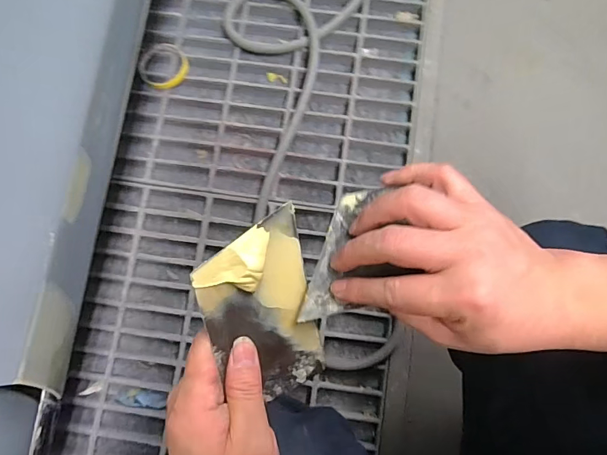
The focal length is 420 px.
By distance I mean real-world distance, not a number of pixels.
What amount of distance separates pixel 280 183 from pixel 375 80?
259 mm

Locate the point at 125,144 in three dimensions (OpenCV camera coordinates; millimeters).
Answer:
(-313, -147, 749)

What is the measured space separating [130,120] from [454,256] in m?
0.688

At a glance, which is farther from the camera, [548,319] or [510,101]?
[510,101]

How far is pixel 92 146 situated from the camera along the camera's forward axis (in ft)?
1.120

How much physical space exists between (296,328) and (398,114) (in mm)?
558

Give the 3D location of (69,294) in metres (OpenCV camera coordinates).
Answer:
(-0.187, 0.054, 0.341)

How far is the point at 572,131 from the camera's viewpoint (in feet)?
2.250

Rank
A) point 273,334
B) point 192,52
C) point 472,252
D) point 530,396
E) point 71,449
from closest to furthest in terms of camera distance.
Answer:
point 472,252, point 273,334, point 530,396, point 71,449, point 192,52

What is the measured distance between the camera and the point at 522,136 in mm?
710

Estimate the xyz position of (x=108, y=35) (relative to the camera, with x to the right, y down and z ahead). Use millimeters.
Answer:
(-157, -155, 344)

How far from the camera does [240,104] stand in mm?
729

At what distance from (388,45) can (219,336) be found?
2.196 feet

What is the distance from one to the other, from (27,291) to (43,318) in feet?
0.091

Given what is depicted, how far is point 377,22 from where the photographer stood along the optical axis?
2.511ft

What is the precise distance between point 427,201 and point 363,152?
0.510m

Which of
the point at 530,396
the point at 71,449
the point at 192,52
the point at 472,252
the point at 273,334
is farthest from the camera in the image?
the point at 192,52

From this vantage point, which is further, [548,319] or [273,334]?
[273,334]

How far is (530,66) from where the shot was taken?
72.6 cm

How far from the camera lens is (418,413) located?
0.620 meters

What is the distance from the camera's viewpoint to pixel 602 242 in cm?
35.5

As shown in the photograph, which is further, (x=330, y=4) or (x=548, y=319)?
(x=330, y=4)

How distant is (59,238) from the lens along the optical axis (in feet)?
1.006
